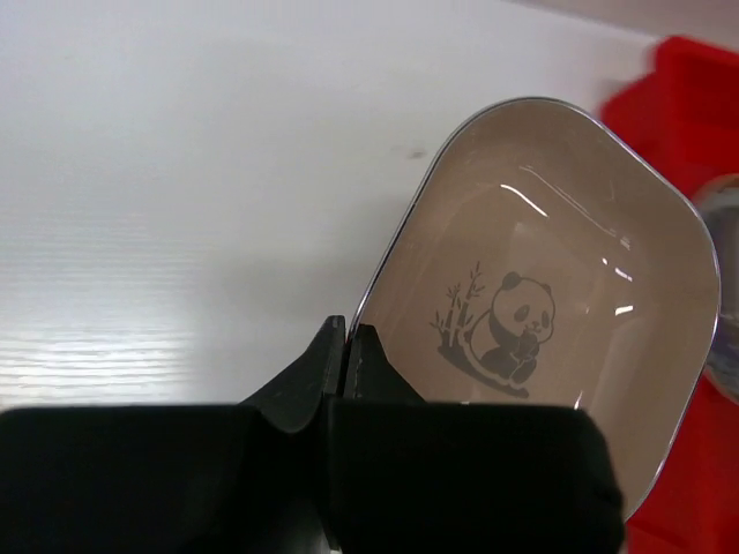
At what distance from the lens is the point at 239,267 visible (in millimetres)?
282

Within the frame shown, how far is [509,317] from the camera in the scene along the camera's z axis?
18.7cm

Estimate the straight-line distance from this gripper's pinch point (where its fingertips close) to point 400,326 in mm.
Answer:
27

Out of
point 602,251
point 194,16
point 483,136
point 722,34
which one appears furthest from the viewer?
point 722,34

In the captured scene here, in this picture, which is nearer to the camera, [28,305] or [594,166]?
[594,166]

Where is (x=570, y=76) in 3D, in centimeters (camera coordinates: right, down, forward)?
(17.4, -17.7, 38.9)

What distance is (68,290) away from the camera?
250 mm

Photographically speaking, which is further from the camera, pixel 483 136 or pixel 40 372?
pixel 40 372

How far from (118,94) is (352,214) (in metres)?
0.160

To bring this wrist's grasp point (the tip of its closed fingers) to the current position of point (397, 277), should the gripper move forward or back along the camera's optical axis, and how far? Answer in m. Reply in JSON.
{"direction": "forward", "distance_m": 0.019}

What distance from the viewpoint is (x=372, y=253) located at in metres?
0.311

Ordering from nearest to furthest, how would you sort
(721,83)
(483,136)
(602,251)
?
(483,136), (602,251), (721,83)

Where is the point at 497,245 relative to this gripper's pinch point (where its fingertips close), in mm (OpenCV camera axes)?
(58, -31, 35)

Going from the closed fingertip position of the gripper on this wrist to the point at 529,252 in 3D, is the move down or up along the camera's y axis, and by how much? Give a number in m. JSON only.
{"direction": "up", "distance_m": 0.029}

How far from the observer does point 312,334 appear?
0.958 feet

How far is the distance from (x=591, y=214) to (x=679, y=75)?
0.834ft

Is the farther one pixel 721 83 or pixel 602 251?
pixel 721 83

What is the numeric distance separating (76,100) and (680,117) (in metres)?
0.486

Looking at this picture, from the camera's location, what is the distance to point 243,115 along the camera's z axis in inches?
11.54

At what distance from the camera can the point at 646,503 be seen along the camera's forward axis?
32.8cm

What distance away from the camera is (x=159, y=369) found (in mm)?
261

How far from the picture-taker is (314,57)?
0.314 metres

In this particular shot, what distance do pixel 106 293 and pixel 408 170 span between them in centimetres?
21.0

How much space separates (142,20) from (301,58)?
0.100 meters

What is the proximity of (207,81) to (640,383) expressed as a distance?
29.5 centimetres

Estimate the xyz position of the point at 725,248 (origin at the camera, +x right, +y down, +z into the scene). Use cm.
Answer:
(27.7, -2.5, 34.8)

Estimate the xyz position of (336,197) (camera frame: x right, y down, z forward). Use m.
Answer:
(-0.022, -0.056, 0.308)
